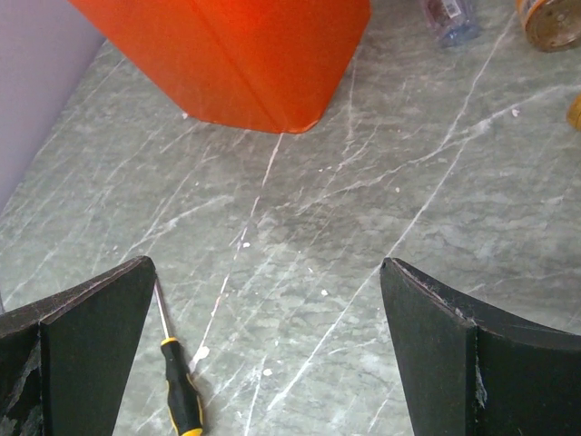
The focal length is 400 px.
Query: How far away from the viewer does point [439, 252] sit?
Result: 37.1 cm
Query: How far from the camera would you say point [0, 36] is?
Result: 66.1 cm
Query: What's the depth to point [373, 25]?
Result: 52.9 cm
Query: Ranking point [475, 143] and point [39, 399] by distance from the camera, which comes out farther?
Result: Point [475, 143]
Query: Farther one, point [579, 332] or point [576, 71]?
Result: Point [576, 71]
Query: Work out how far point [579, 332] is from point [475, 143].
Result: 19.4 cm
